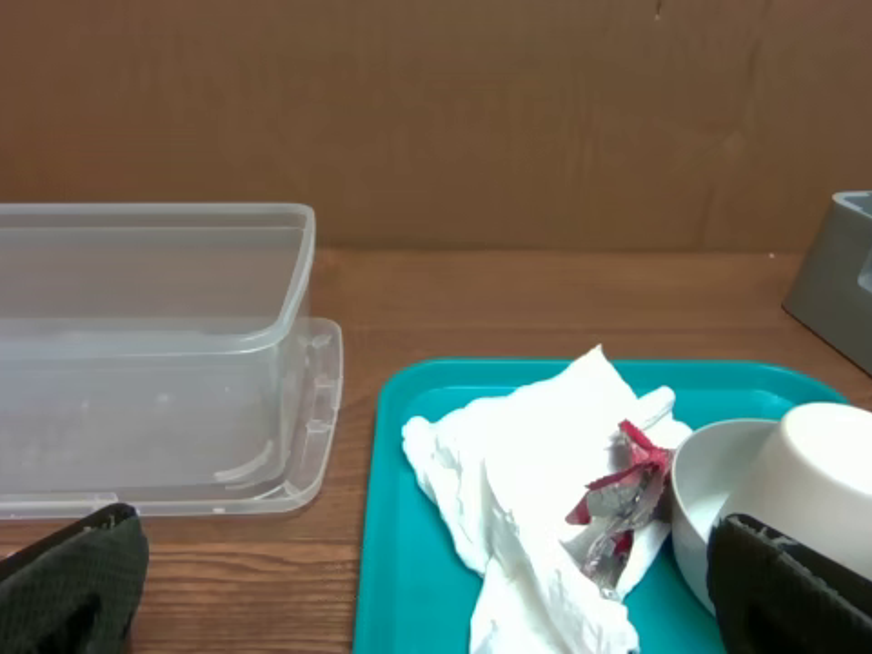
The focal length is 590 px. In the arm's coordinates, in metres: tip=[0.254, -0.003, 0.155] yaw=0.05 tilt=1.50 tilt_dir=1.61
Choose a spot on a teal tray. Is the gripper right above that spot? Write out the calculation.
Teal tray: pixel (393, 456)
Going straight down, the gripper lands: below the image
Gap right in the image ~ -0.015 m
Gap up in the image ~ 0.185 m
Image right, in the arm's axes = (cos(yaw), sin(yaw)) = (cos(0.05), sin(0.05)) = (0.999, 0.050)
Image up, in the arm's axes = (-sin(yaw), cos(yaw)) = (-0.050, 0.999)
Move = gap right * image right + gap up * image up = -0.015 * (0.999, 0.050) + 0.185 * (-0.050, 0.999) = (-0.024, 0.184) m
Goal = tip + move = (0.254, -0.003) + (-0.024, 0.184) = (0.230, 0.181) m
Length of the move = sqrt((-0.024)**2 + 0.184**2) = 0.186 m
Lined up (within 0.02 m)? 0.186 >= 0.02, so no
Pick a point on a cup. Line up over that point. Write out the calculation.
Cup: pixel (849, 475)
Going straight down, the gripper lands: below the image
Gap right in the image ~ 0.159 m
Gap up in the image ~ 0.094 m
Image right, in the arm's axes = (cos(yaw), sin(yaw)) = (cos(0.05), sin(0.05)) = (0.999, 0.050)
Image up, in the arm's axes = (-sin(yaw), cos(yaw)) = (-0.050, 0.999)
Move = gap right * image right + gap up * image up = 0.159 * (0.999, 0.050) + 0.094 * (-0.050, 0.999) = (0.154, 0.102) m
Goal = tip + move = (0.254, -0.003) + (0.154, 0.102) = (0.408, 0.099) m
Length of the move = sqrt(0.154**2 + 0.102**2) = 0.185 m
Already lined up (within 0.02 m)? 0.185 >= 0.02, so no
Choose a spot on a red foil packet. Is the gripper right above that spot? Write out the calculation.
Red foil packet: pixel (620, 482)
Going straight down, the gripper lands: below the image
Gap right in the image ~ 0.103 m
Gap up in the image ~ 0.157 m
Image right, in the arm's axes = (cos(yaw), sin(yaw)) = (cos(0.05), sin(0.05)) = (0.999, 0.050)
Image up, in the arm's axes = (-sin(yaw), cos(yaw)) = (-0.050, 0.999)
Move = gap right * image right + gap up * image up = 0.103 * (0.999, 0.050) + 0.157 * (-0.050, 0.999) = (0.095, 0.162) m
Goal = tip + move = (0.254, -0.003) + (0.095, 0.162) = (0.349, 0.159) m
Length of the move = sqrt(0.095**2 + 0.162**2) = 0.188 m
Lined up (within 0.02 m)? 0.188 >= 0.02, so no
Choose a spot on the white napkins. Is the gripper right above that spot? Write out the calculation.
White napkins: pixel (511, 493)
Going straight down, the gripper lands: below the image
Gap right in the image ~ 0.044 m
Gap up in the image ~ 0.141 m
Image right, in the arm's axes = (cos(yaw), sin(yaw)) = (cos(0.05), sin(0.05)) = (0.999, 0.050)
Image up, in the arm's axes = (-sin(yaw), cos(yaw)) = (-0.050, 0.999)
Move = gap right * image right + gap up * image up = 0.044 * (0.999, 0.050) + 0.141 * (-0.050, 0.999) = (0.037, 0.143) m
Goal = tip + move = (0.254, -0.003) + (0.037, 0.143) = (0.291, 0.140) m
Length of the move = sqrt(0.037**2 + 0.143**2) = 0.148 m
Lined up (within 0.02 m)? 0.148 >= 0.02, so no
